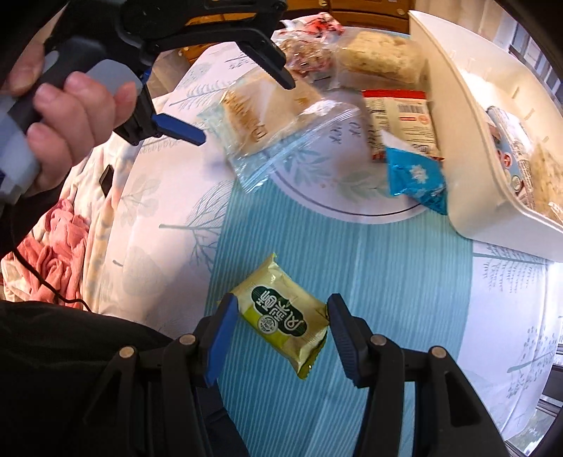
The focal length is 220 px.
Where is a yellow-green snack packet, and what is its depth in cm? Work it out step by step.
Location: (285, 316)
Endpoints: (263, 338), (311, 294)
Apparent size = √((311 − 263)² + (338 − 294)²) = 65 px
Physical size ≈ 3.8 cm
Distance = focal length × physical size ÷ apparent size = 220 × 3.8 ÷ 65 = 12.9 cm
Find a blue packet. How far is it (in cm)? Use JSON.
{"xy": [415, 176], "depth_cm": 12.6}
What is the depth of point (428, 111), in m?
0.147
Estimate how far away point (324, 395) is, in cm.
14.0
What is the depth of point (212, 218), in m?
0.199
